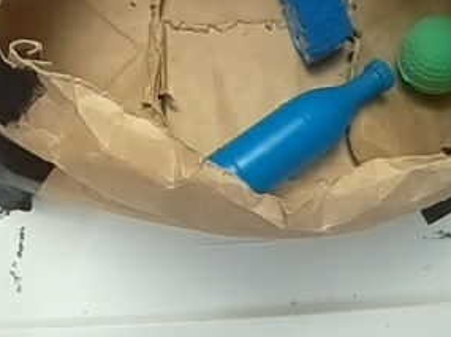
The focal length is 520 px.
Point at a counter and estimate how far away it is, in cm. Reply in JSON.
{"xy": [233, 293], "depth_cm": 28.8}
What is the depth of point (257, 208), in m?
0.17
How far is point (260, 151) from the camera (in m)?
0.26
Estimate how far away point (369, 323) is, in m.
0.28
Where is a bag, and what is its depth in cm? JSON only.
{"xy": [155, 174], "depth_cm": 16.7}
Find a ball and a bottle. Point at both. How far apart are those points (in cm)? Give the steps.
Ball: pixel (440, 56), depth ≈ 25.9 cm
Bottle: pixel (298, 130), depth ≈ 25.8 cm
Difference across the image ≈ 8.4 cm
Depth difference = 25.9 − 25.8 = 0.1 cm
Distance = √(difference across the image² + depth difference²) = √(8.4² + 0.1²) = 8.4 cm
